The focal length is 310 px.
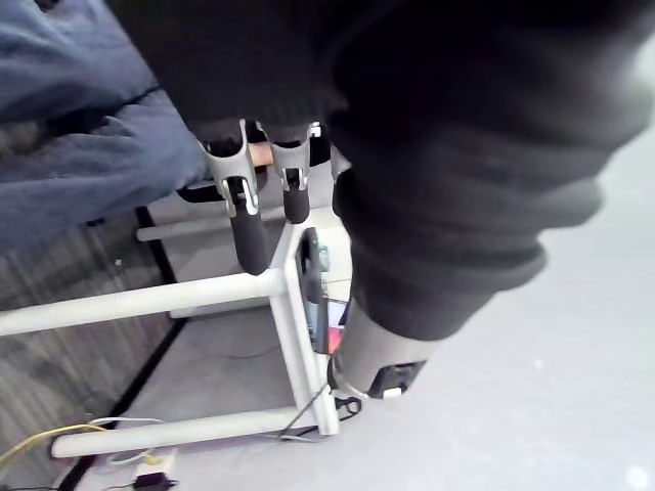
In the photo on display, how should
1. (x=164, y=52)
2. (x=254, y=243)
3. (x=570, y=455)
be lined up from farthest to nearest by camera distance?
(x=570, y=455), (x=254, y=243), (x=164, y=52)

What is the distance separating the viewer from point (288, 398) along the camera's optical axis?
0.88 m

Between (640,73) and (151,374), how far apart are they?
1.26m

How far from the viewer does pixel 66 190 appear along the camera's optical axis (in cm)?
47.5

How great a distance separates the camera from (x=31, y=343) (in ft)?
2.60

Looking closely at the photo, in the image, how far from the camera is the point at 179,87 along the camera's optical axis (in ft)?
0.23

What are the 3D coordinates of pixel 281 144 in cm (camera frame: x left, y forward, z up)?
(2.4, 13.7, 4.9)

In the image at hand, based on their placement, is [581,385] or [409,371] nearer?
[409,371]

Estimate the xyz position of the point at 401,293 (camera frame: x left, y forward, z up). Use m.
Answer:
(-0.016, 0.074, -0.009)

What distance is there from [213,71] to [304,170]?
0.298 feet

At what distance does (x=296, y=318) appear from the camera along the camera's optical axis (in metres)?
0.69

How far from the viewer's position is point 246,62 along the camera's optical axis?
6.5 centimetres

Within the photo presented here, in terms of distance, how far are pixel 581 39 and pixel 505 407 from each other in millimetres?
919

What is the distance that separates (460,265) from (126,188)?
616mm

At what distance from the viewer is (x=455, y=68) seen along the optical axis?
1.90 inches

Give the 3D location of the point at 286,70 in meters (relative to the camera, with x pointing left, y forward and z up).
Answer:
(0.011, 0.066, 0.039)

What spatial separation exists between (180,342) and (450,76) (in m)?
1.33

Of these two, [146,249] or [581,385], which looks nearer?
[581,385]

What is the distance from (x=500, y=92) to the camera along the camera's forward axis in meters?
0.05

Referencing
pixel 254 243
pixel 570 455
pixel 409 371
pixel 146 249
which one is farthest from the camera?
pixel 146 249

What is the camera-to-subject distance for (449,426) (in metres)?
0.76

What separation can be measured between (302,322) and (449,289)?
2.154 feet

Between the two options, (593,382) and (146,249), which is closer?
(593,382)
